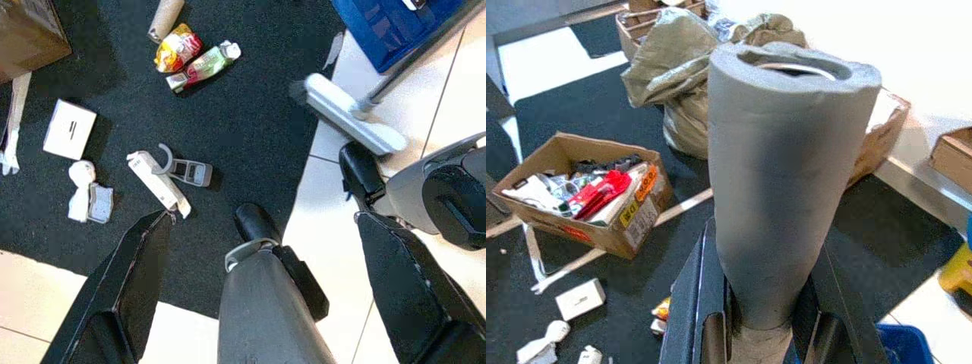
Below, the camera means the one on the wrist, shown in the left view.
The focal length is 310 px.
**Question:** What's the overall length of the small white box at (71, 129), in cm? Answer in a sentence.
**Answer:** The overall length of the small white box at (71, 129) works out to 10 centimetres.

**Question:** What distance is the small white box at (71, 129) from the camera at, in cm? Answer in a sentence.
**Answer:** The camera is separated from the small white box at (71, 129) by 60 centimetres.

